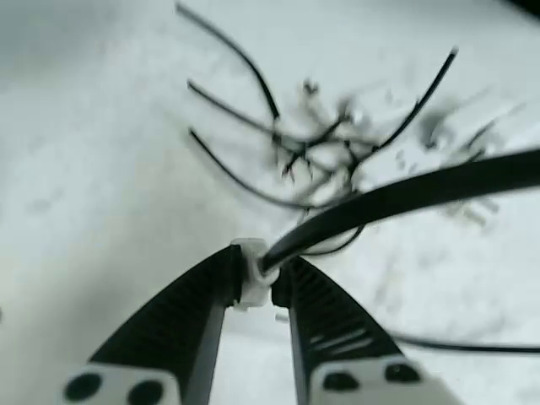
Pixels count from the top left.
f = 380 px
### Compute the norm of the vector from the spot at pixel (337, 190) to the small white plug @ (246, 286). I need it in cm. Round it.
Around 13 cm, point to point.

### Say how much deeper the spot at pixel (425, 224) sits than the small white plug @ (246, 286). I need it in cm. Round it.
About 12 cm.

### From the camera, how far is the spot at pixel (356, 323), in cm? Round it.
Approximately 9 cm.

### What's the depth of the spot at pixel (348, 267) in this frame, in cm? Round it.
Maybe 23 cm.

